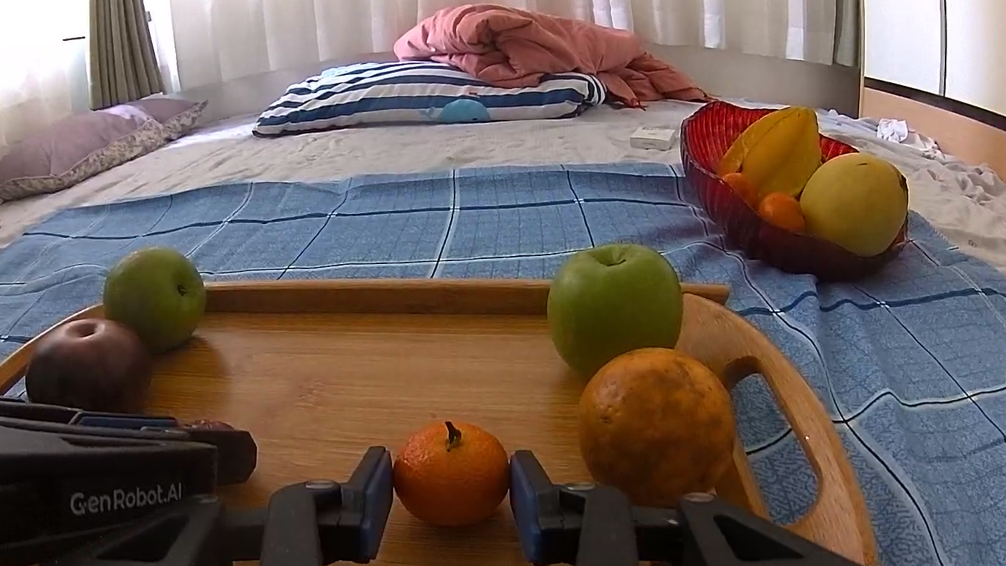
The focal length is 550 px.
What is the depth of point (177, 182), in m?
0.76
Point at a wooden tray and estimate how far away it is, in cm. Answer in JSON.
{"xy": [326, 368], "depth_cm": 25.0}
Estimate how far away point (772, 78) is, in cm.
130.6
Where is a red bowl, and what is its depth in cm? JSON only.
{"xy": [710, 132], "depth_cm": 41.2}
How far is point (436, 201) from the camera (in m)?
0.47
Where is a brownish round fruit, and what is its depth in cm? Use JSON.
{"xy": [657, 421], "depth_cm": 14.4}
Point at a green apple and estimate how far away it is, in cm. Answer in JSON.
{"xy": [612, 300], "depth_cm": 20.2}
